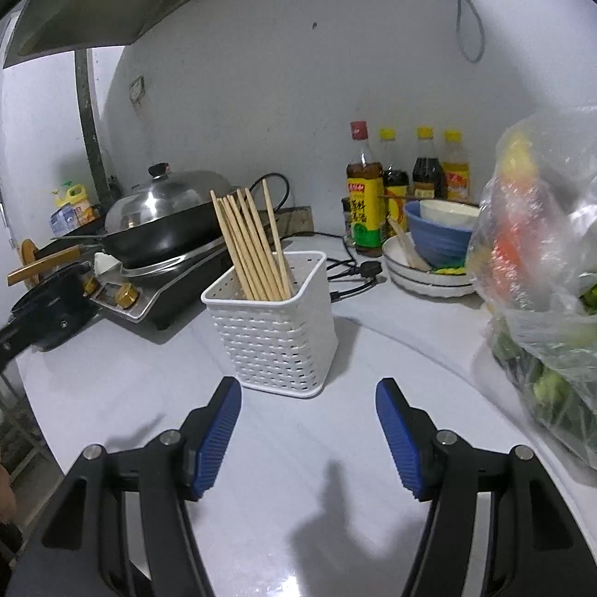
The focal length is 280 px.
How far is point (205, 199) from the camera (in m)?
0.467
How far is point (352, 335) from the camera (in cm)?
34.9
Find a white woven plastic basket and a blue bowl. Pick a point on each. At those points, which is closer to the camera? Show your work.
White woven plastic basket: at (280, 347), depth ≈ 24.2 cm
Blue bowl: at (443, 245), depth ≈ 33.8 cm
Comparison: 24.2 < 33.8
Answer: white woven plastic basket
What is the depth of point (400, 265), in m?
0.370
